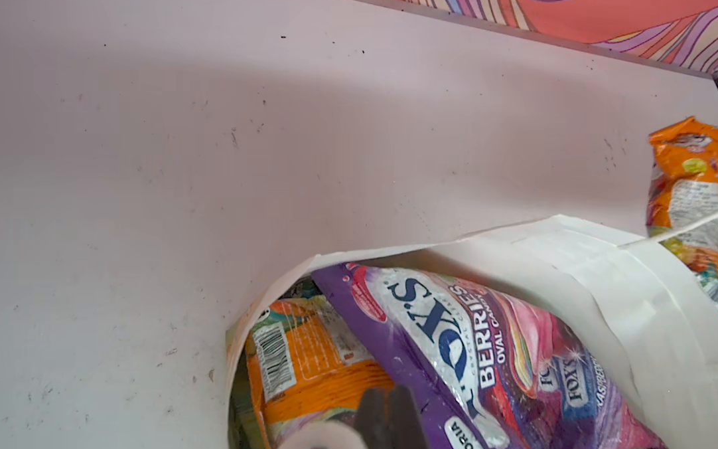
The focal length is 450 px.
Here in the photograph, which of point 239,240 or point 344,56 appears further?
point 344,56

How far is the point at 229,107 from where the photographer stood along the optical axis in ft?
1.48

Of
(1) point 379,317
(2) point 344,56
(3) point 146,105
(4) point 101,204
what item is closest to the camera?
(1) point 379,317

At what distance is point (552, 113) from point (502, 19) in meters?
0.16

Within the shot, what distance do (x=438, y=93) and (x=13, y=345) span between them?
18.07 inches

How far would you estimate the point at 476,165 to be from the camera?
0.52 metres

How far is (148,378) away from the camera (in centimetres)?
36.4

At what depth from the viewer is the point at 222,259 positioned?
1.329 ft

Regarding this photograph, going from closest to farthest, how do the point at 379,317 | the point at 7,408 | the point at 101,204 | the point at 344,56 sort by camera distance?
the point at 379,317 → the point at 7,408 → the point at 101,204 → the point at 344,56

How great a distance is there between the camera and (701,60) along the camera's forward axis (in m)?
0.74

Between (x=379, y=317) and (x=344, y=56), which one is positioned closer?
(x=379, y=317)

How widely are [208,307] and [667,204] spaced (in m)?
0.37

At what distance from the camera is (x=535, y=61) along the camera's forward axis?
610 millimetres

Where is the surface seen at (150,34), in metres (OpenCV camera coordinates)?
(-0.214, -0.184, 0.449)

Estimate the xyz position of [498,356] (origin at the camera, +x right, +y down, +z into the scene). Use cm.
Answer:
(7.0, 6.0, 23.0)

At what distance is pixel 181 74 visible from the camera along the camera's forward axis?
44.5 cm

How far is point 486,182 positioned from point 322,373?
34.9 centimetres

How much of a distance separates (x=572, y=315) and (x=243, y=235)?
0.28 meters

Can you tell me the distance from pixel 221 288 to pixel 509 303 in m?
0.25

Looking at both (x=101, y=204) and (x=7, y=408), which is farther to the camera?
(x=101, y=204)

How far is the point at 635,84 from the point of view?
666 mm

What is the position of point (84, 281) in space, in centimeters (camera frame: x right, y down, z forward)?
(-21.5, 4.0, 36.9)

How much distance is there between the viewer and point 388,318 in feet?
0.74
